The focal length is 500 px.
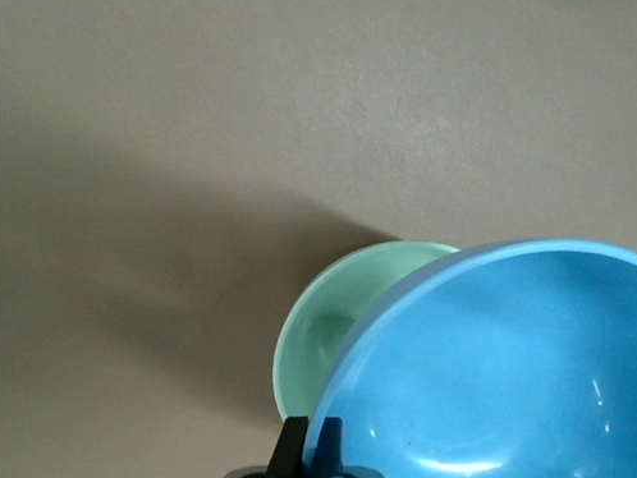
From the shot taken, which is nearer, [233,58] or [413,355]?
[413,355]

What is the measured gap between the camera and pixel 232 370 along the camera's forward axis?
29.4 cm

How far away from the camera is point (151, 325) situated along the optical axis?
11.13 inches

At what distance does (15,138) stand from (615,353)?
0.929 ft

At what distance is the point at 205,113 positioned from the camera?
0.865 feet

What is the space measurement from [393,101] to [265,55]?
2.84 inches

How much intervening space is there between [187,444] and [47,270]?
129mm

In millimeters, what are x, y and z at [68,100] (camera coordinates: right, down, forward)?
(-125, -69, 255)

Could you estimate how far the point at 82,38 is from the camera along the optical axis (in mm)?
251

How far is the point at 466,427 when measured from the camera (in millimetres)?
179

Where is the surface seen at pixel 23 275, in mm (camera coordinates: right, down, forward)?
(-157, 20, 269)

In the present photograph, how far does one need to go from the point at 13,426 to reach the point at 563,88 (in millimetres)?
371

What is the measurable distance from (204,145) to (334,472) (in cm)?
19.2

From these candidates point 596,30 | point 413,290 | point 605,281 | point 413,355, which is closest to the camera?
point 413,290

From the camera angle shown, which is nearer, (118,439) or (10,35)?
(10,35)

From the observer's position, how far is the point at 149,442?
297mm

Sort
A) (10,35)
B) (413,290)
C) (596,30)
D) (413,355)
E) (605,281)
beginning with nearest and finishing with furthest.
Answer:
(413,290)
(605,281)
(413,355)
(10,35)
(596,30)

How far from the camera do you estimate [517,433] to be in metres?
0.177

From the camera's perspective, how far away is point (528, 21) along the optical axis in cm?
27.3

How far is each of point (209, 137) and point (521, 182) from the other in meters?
0.181

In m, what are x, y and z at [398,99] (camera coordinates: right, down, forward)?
(0.044, -0.077, 0.273)

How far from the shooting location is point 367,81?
270 millimetres
